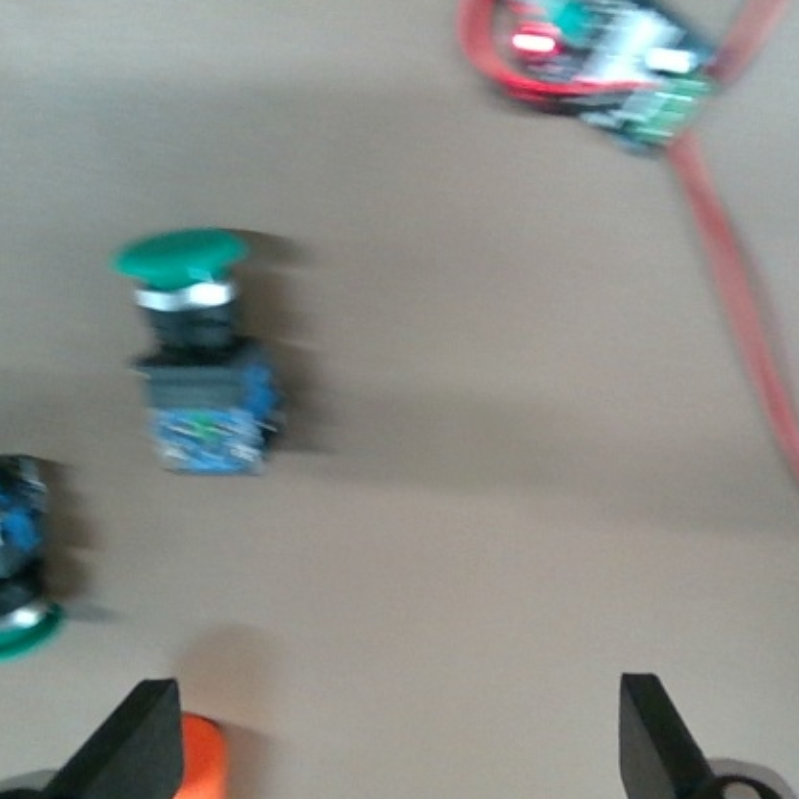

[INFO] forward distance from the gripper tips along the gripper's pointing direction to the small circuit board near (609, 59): 53 millimeters
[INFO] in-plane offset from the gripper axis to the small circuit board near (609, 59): Right: 54 millimeters, then up: 155 millimeters
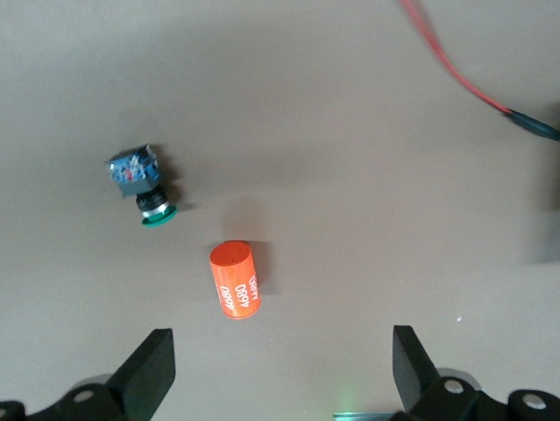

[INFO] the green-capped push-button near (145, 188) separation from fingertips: 259 millimeters
